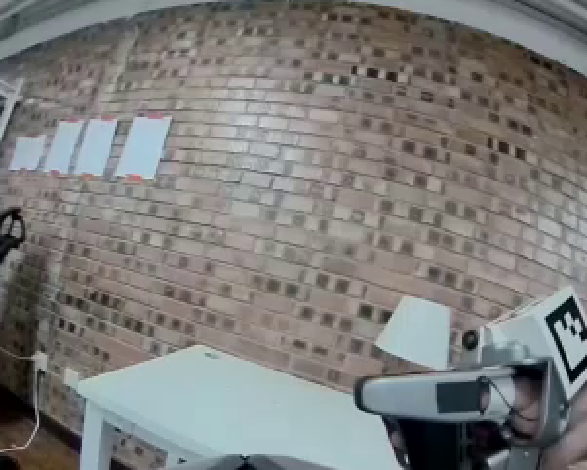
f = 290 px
1. If I'm looking through this camera, how far away is point (121, 100)? Tell me briefly.
The camera is separated from point (121, 100) by 132.5 cm.
2. I'd like the distance from the camera to point (273, 371). Tell me briefly.
From the lens, point (273, 371) is about 93.3 cm away.
3. Distance of point (223, 137) from the lens? Use a full sentence.
The distance between the camera and point (223, 137) comes out to 118.6 cm.
4. distance point (166, 313) and point (223, 137)
Tell me briefly.
The estimated distance from point (223, 137) to point (166, 313) is 74.3 cm.
5. I'd like to know the distance between point (273, 371) and point (38, 430). Tell me briefly.
Straight-line distance, point (273, 371) to point (38, 430): 136.6 cm.
